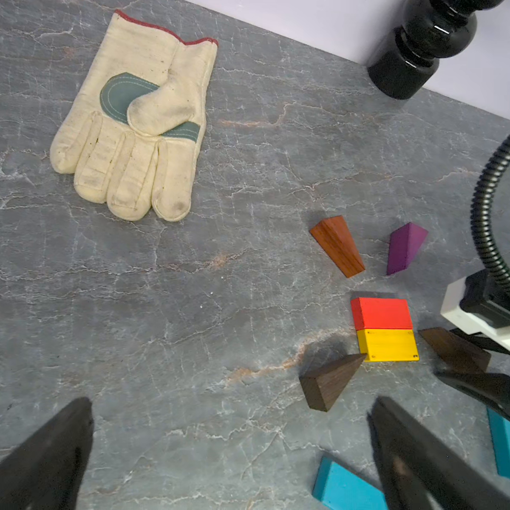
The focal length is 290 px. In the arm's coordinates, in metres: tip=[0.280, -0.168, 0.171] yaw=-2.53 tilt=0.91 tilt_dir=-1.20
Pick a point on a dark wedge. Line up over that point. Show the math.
Dark wedge: pixel (330, 382)
Where the gripper would land: (170, 396)
Gap right in the image ≈ 0.128 m
Gap up in the image ≈ 0.009 m
Image right, in the arm's axes = (cos(yaw), sin(yaw)) = (cos(-2.53), sin(-2.53)) = (-0.819, -0.574)
Image up, in the arm's axes = (-sin(yaw), cos(yaw)) = (0.574, -0.819)
Move = gap right * image right + gap up * image up = 0.128 * (-0.819, -0.574) + 0.009 * (0.574, -0.819) = (-0.100, -0.081) m
New position = tip + move = (0.280, -0.168) + (-0.100, -0.081) = (0.180, -0.249) m
Distance to move = sqrt((-0.100)^2 + (-0.081)^2) = 0.129 m
Lined up before moving (within 0.02 m)? 0.129 >= 0.02, so no
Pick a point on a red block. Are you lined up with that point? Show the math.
Red block: pixel (381, 313)
Where the gripper would land: (170, 396)
Gap right in the image ≈ 0.207 m
Gap up in the image ≈ 0.070 m
Image right, in the arm's axes = (cos(yaw), sin(yaw)) = (cos(-2.53), sin(-2.53)) = (-0.819, -0.574)
Image up, in the arm's axes = (-sin(yaw), cos(yaw)) = (0.574, -0.819)
Move = gap right * image right + gap up * image up = 0.207 * (-0.819, -0.574) + 0.070 * (0.574, -0.819) = (-0.129, -0.176) m
New position = tip + move = (0.280, -0.168) + (-0.129, -0.176) = (0.151, -0.344) m
Distance to move = sqrt((-0.129)^2 + (-0.176)^2) = 0.218 m
Lined up (within 0.02 m)? 0.218 >= 0.02, so no
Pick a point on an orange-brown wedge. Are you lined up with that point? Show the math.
Orange-brown wedge: pixel (337, 245)
Where the gripper would land: (170, 396)
Gap right in the image ≈ 0.162 m
Gap up in the image ≈ 0.133 m
Image right, in the arm's axes = (cos(yaw), sin(yaw)) = (cos(-2.53), sin(-2.53)) = (-0.819, -0.574)
Image up, in the arm's axes = (-sin(yaw), cos(yaw)) = (0.574, -0.819)
Move = gap right * image right + gap up * image up = 0.162 * (-0.819, -0.574) + 0.133 * (0.574, -0.819) = (-0.056, -0.202) m
New position = tip + move = (0.280, -0.168) + (-0.056, -0.202) = (0.224, -0.370) m
Distance to move = sqrt((-0.056)^2 + (-0.202)^2) = 0.210 m
Lined up (within 0.02 m)? 0.210 >= 0.02, so no
